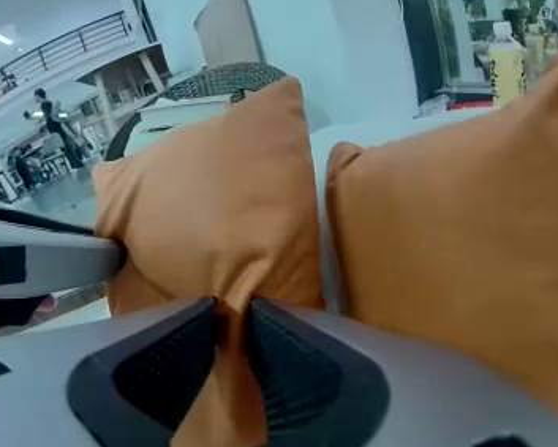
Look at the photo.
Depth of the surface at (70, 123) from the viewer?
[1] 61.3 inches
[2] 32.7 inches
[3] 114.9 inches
3
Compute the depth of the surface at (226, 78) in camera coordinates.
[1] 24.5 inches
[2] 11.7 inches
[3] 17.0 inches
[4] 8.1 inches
1
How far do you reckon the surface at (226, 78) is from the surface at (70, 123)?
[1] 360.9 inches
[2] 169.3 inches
2
